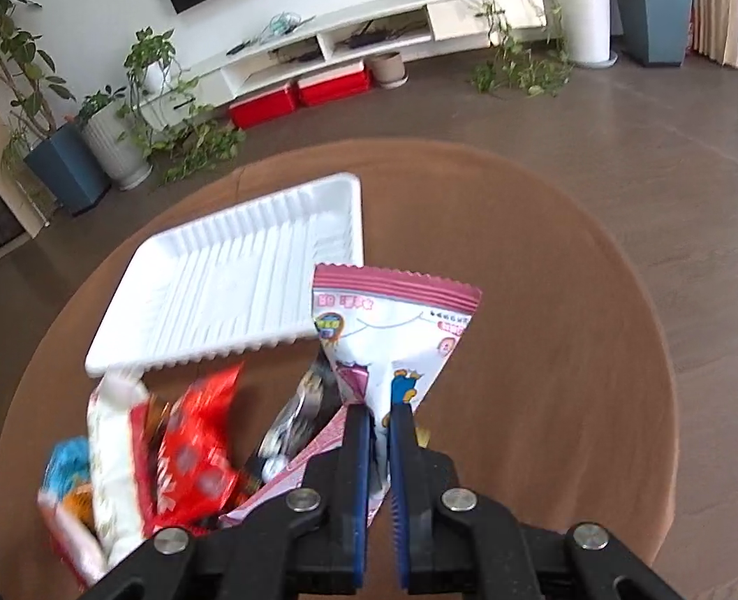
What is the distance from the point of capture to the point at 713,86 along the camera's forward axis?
4.210ft

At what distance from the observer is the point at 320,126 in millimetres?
1774

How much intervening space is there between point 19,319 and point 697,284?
2703 mm

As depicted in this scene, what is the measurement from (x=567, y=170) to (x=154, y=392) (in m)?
1.21

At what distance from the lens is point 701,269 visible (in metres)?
0.78

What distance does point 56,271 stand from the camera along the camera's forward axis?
1809 millimetres

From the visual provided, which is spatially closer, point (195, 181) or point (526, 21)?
point (526, 21)

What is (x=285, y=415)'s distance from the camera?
0.23 metres

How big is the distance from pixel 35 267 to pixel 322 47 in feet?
6.75

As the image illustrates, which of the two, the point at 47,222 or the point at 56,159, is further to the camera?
the point at 47,222

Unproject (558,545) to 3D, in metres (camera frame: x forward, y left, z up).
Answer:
(0.065, -0.036, -0.046)

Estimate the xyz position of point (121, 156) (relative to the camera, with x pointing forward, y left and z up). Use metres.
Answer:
(1.963, 1.358, 0.792)

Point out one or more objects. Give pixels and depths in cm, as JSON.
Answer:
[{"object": "tabletop", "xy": [584, 383], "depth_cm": 22.1}]

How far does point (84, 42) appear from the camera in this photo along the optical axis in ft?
5.51

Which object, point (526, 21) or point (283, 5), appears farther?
point (283, 5)

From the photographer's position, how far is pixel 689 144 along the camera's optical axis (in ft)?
3.50

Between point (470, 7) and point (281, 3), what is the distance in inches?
37.19

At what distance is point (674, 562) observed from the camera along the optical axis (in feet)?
1.49
